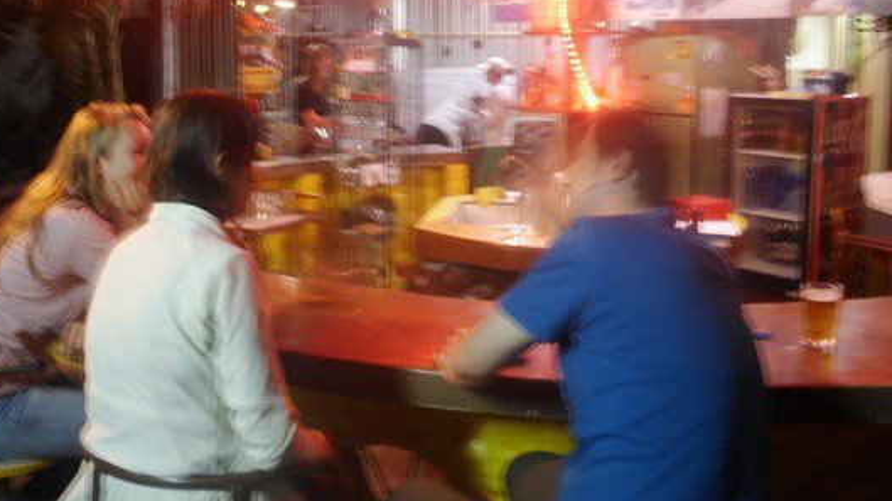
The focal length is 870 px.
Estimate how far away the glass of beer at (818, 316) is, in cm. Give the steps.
Opposite edges: (822, 282), (822, 350)
Actual size ≈ 15.4 cm
Size in pixels = 350 − 282 = 68 px
Distance from the camera = focal length × actual size / size in pixels = 870 × 15.4 / 68 = 197.0 cm
